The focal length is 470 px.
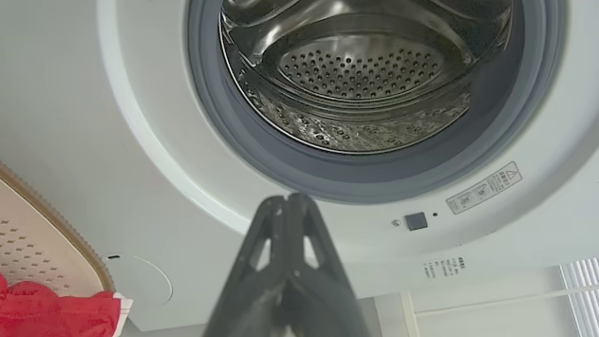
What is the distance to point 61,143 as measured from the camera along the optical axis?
0.523 meters

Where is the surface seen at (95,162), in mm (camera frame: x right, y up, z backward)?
(-234, 6, -532)

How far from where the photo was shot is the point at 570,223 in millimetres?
501

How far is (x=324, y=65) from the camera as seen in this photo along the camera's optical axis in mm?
847

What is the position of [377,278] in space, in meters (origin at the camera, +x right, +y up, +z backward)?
(0.096, -0.138, -0.581)

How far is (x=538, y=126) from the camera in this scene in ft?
1.518

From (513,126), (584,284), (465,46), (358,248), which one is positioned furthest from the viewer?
(584,284)

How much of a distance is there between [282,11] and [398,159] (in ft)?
1.339

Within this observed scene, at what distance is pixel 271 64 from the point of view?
86.8 centimetres

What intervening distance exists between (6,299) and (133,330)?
297 millimetres

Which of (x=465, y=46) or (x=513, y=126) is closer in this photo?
(x=513, y=126)

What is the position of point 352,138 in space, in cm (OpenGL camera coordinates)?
(6.3, 3.6, -56.4)

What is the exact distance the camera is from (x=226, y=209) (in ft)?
1.849

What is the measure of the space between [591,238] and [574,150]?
115 millimetres

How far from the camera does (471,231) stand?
1.759 ft

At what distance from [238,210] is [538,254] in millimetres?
352

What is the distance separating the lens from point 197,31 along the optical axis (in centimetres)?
44.8

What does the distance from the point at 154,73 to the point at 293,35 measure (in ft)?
1.321

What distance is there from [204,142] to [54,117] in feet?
0.535

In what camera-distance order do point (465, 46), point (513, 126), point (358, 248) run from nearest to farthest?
point (513, 126)
point (358, 248)
point (465, 46)

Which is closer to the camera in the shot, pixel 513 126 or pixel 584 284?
pixel 513 126

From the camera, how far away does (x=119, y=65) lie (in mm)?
472

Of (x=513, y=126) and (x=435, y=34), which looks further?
(x=435, y=34)
